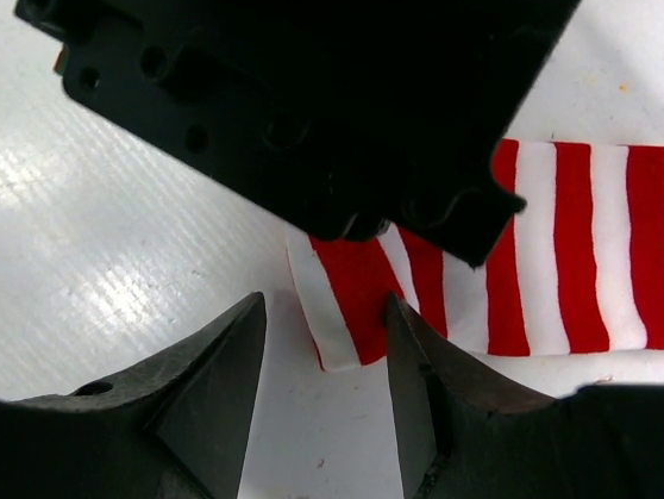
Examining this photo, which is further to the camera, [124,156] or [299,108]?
[124,156]

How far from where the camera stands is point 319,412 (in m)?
0.167

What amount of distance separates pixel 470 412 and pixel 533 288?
0.133m

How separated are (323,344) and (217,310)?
0.039 m

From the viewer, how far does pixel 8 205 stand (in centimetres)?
15.8

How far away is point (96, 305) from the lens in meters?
0.160

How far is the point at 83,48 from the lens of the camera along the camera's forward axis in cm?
7.0

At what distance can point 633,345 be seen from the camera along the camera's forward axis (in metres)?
0.181

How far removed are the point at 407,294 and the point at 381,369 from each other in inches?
1.16

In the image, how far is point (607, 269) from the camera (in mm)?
183

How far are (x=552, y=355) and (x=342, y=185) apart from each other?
152 mm

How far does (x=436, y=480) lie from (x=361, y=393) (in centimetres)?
10.2

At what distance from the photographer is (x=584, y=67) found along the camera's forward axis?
0.185 metres

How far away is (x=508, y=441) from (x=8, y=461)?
0.046m

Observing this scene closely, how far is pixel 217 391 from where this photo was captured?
0.313 feet

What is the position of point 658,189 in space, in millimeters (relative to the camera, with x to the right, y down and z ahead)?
(131, -24, 183)

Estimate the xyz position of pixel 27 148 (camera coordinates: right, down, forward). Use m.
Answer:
(-0.103, -0.034, 0.159)

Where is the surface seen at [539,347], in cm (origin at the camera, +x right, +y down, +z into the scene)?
(8.0, 3.8, 17.8)

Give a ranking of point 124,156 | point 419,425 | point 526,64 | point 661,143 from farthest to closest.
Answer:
point 661,143, point 124,156, point 419,425, point 526,64

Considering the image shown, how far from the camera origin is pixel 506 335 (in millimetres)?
174

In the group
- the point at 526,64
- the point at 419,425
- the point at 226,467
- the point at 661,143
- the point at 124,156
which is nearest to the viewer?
the point at 526,64

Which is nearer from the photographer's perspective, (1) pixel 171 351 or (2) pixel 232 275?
(1) pixel 171 351

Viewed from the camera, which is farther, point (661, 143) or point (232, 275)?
point (661, 143)
